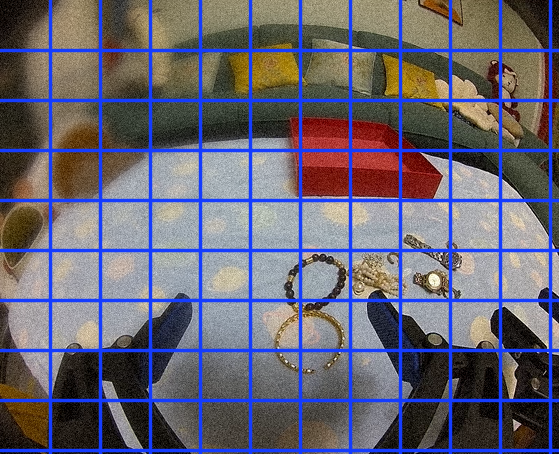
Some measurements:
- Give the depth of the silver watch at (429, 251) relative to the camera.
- 22.6 cm
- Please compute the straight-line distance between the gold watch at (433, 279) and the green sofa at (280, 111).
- 90.2 cm
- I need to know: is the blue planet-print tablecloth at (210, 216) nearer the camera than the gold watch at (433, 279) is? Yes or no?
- no
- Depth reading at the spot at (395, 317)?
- 8.1 cm
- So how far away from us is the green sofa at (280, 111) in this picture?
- 84.8 cm
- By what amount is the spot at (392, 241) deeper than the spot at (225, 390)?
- 10.5 cm
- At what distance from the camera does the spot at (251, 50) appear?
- 101.0 cm
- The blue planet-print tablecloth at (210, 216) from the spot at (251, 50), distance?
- 137.4 cm
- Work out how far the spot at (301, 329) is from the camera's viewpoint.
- 17.6 cm
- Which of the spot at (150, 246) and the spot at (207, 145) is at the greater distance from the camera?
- the spot at (207, 145)
